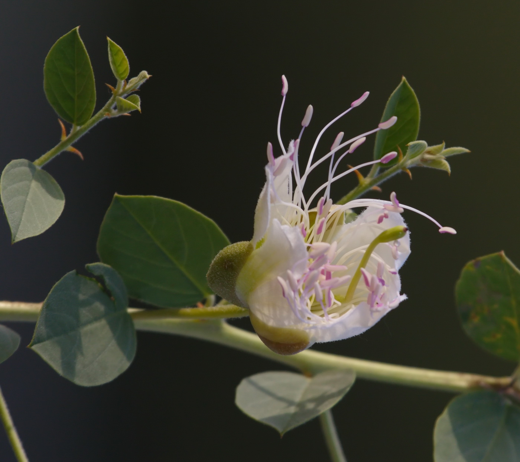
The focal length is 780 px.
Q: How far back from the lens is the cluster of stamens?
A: 158 millimetres
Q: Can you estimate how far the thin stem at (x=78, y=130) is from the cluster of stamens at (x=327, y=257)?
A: 65 millimetres
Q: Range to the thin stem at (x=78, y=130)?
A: 177 millimetres
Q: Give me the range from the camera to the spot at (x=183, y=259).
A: 206 millimetres
